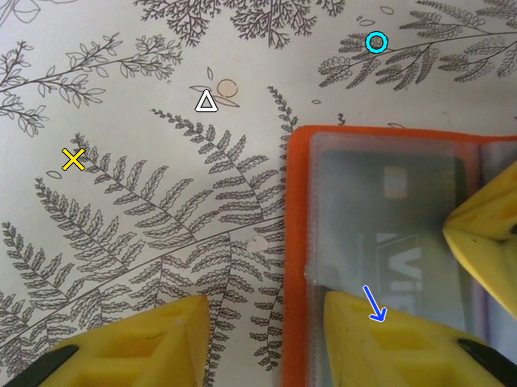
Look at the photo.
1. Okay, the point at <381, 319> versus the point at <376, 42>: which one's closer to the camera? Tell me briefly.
The point at <381, 319> is closer to the camera.
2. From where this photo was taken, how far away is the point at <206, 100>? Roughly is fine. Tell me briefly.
Roughly 115 mm.
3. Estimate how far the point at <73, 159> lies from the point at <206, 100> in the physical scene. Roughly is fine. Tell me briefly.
Approximately 51 mm.
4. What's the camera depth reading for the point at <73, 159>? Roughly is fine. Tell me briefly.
110 mm or so.
